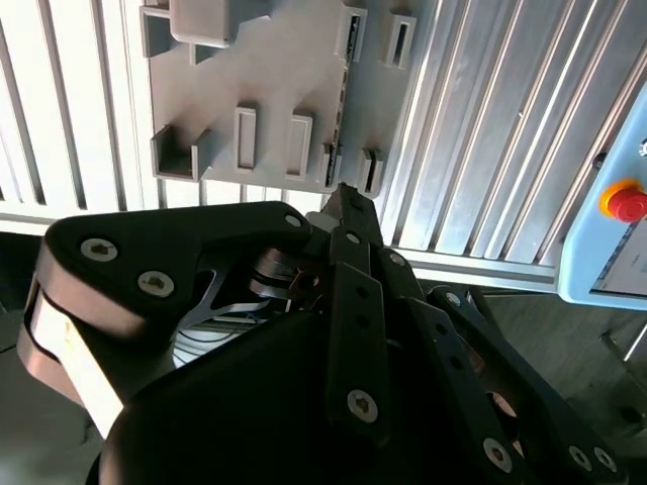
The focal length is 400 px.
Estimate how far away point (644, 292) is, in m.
0.416
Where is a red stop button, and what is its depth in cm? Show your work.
Position in the image: (628, 204)
Edge pixels: (627, 188), (627, 222)
Span in pixels = 222 - 188 = 34 px
True span ≈ 3.0 cm
Depth = focal length · true span / span in pixels = 400 · 3.0 / 34 = 35.3 cm
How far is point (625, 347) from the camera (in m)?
1.523
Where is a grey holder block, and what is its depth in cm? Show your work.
Position in the image: (176, 161)
Edge pixels: (152, 150), (211, 156)
Span in pixels = √((211 - 152)² + (156 - 150)²) = 59 px
True span ≈ 5.0 cm
Depth = focal length · true span / span in pixels = 400 · 5.0 / 59 = 33.9 cm
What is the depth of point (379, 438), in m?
0.066
